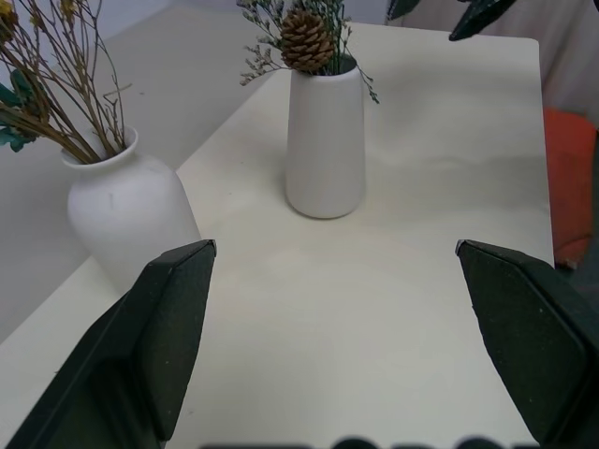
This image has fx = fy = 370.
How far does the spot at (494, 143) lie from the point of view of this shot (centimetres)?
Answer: approximately 43.2 centimetres
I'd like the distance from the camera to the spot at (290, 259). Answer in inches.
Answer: approximately 13.0 inches
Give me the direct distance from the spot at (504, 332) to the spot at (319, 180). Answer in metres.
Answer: approximately 0.251 metres
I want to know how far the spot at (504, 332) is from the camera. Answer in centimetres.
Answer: approximately 8.0 centimetres
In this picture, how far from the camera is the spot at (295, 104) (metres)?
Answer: approximately 0.287 metres
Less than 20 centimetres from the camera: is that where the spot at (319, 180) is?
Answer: no
